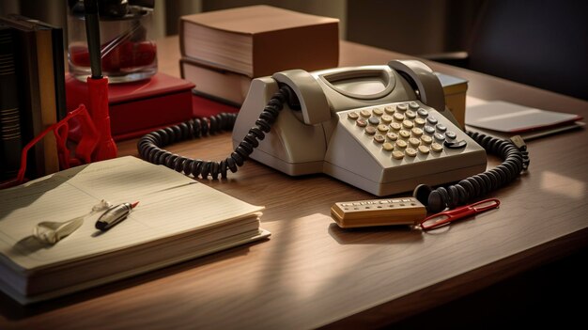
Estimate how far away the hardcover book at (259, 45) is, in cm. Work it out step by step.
Edges: (180, 41), (339, 41)
Actual span across the view ≈ 18.8 cm
Span in pixels = 339 − 180 = 159 px
Focal length ≈ 1380 px
Depth = focal length × actual span / span in pixels = 1380 × 18.8 / 159 = 163.2 cm
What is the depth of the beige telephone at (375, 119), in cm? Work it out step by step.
Edges: (233, 145), (459, 124)
Actual span across the view ≈ 22.4 cm
Span in pixels = √((459 − 233)² + (145 − 124)²) = 227 px
Depth = focal length × actual span / span in pixels = 1380 × 22.4 / 227 = 136.2 cm
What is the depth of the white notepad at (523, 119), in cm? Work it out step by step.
Edges: (470, 105), (569, 122)
Actual span across the view ≈ 11.5 cm
Span in pixels = √((569 − 470)² + (122 − 105)²) = 100 px
Depth = focal length × actual span / span in pixels = 1380 × 11.5 / 100 = 158.7 cm
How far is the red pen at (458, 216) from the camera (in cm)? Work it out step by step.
Edges: (416, 228), (499, 200)
Actual span across the view ≈ 8.1 cm
Span in pixels = √((499 − 416)² + (228 − 200)²) = 88 px
Depth = focal length × actual span / span in pixels = 1380 × 8.1 / 88 = 127.0 cm
